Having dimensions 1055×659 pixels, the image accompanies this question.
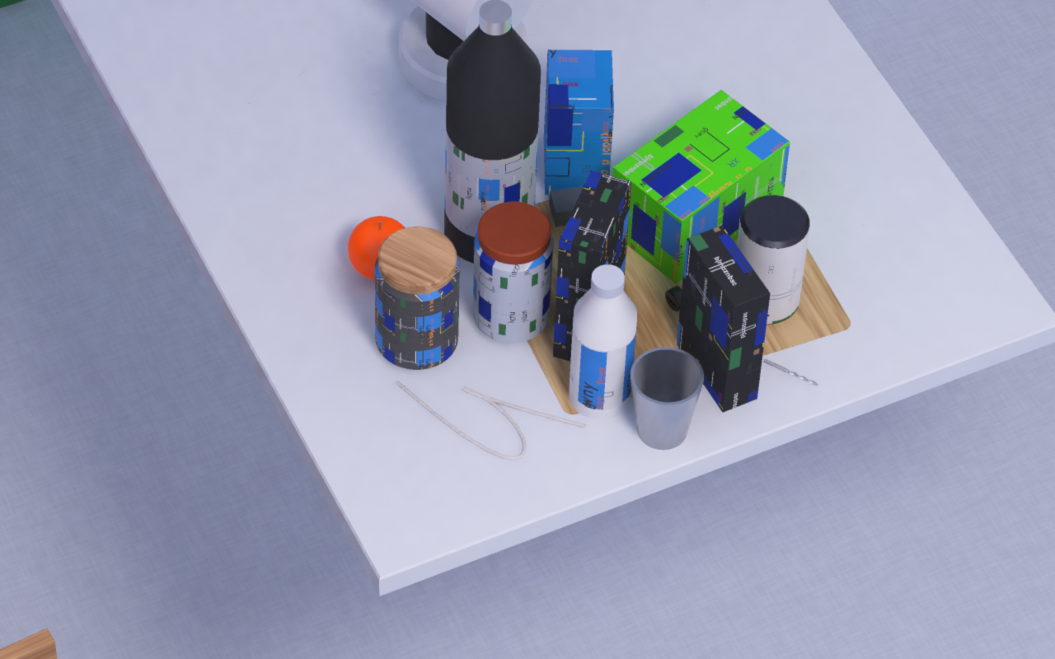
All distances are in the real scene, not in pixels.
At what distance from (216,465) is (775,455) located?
2.148 ft

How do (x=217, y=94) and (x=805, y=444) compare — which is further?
(x=805, y=444)

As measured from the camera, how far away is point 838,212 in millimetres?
3709

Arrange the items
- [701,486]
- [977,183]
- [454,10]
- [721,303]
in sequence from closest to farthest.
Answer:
[721,303], [454,10], [701,486], [977,183]

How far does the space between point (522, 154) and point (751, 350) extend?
0.29m

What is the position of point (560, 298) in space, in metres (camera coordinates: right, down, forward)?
(0.030, -0.029, 3.513)

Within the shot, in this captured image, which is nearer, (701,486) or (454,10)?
(454,10)

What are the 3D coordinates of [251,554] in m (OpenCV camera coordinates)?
(-0.316, 0.258, 4.299)

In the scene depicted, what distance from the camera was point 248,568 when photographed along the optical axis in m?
4.29

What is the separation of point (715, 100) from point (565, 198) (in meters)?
0.17

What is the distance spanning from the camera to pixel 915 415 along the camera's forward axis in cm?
445.2

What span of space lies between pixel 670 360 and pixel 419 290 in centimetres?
24.3

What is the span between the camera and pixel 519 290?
3525mm

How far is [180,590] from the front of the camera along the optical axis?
426.6 centimetres

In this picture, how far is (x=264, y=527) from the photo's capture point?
432.4cm

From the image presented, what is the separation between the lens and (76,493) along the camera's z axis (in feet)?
14.26

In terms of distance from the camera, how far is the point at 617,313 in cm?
343.5
